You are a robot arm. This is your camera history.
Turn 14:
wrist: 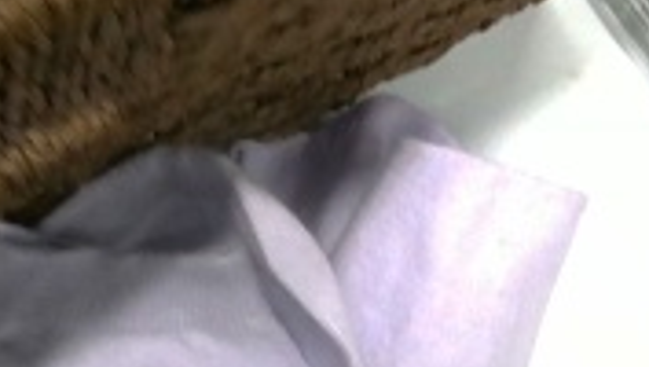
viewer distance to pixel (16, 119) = 0.107 metres
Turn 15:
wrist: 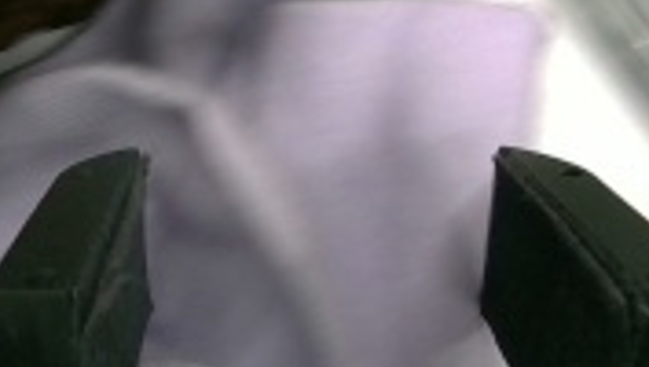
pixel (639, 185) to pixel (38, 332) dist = 0.136 metres
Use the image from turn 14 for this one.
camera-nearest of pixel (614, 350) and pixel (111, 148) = Pixel (111, 148)
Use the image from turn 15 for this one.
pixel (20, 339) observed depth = 0.064 metres
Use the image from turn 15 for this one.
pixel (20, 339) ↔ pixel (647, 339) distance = 0.052 metres
